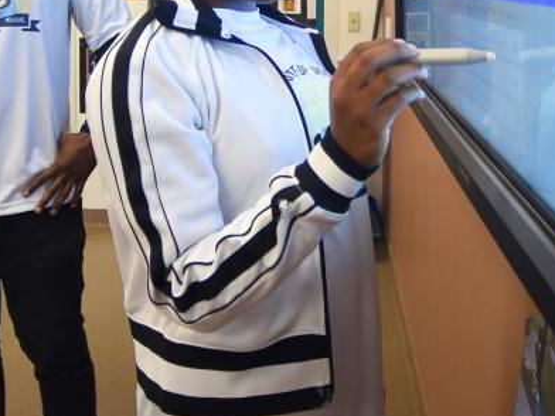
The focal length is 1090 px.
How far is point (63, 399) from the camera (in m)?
2.54
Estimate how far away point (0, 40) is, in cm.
236.2
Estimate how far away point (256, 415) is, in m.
1.54
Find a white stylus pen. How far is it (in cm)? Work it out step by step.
Position in the image: (453, 55)
Edges: (418, 55), (496, 55)
Apparent size = 496 - 418 = 78 px
Real size: about 9.6 cm
Distance = focal length * real size / apparent size = 1090 * 9.6 / 78 = 134.2 cm
